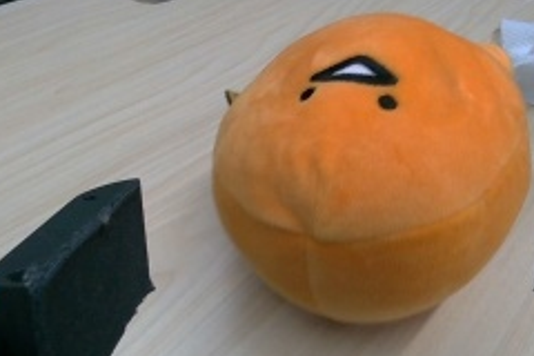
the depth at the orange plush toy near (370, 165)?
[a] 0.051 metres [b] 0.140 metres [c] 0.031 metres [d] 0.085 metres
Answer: b
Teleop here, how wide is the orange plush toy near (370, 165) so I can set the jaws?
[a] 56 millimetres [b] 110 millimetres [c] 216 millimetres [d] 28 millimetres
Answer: b
